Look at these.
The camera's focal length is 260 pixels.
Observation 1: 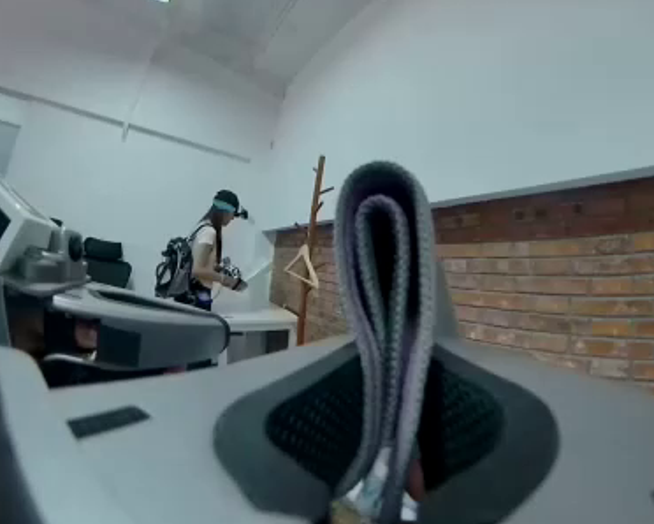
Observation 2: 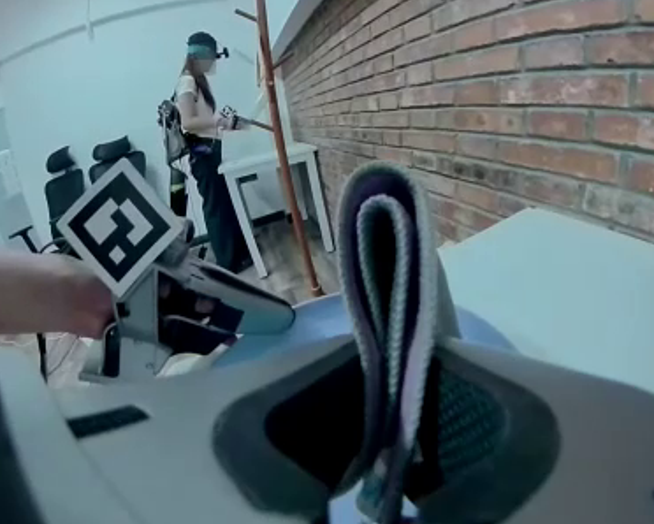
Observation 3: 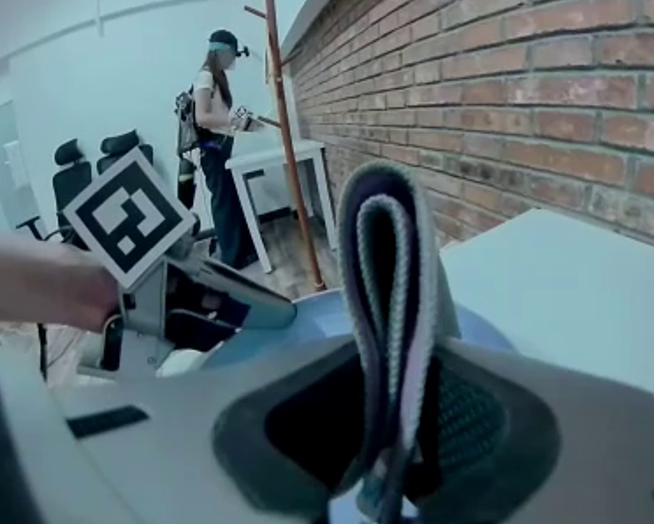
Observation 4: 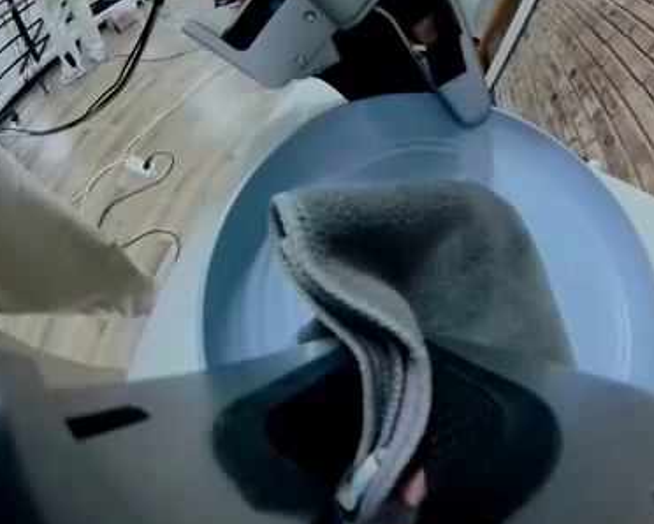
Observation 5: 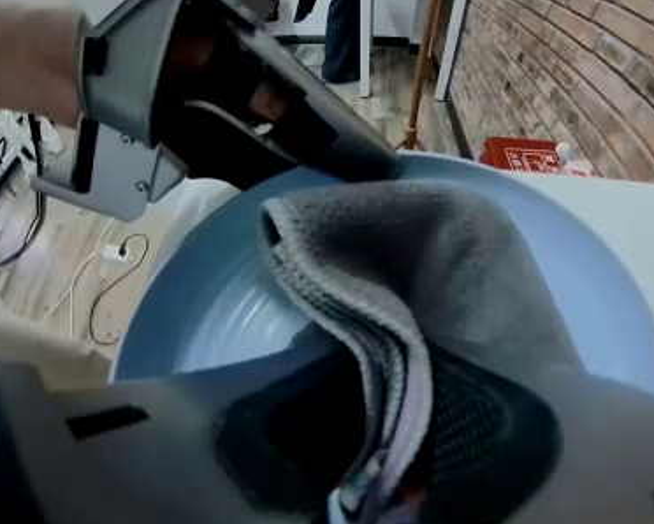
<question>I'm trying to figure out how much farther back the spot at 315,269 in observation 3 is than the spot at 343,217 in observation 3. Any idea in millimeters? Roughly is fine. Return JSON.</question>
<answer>{"value_mm": 1092}</answer>
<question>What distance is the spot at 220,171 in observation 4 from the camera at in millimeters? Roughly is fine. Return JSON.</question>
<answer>{"value_mm": 1065}</answer>
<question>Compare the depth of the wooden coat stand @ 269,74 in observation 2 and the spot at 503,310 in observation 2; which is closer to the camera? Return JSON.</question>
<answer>{"value": "spot at 503,310 in observation 2"}</answer>
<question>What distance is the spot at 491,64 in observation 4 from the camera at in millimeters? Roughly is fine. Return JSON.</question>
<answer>{"value_mm": 1096}</answer>
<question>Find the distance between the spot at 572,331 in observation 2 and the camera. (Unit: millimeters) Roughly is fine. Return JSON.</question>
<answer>{"value_mm": 191}</answer>
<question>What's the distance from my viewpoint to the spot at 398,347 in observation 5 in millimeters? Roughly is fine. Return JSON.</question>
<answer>{"value_mm": 95}</answer>
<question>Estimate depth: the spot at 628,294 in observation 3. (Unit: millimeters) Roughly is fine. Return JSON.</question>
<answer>{"value_mm": 185}</answer>
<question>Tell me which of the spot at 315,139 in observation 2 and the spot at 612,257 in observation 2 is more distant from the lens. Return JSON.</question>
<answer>{"value": "spot at 315,139 in observation 2"}</answer>
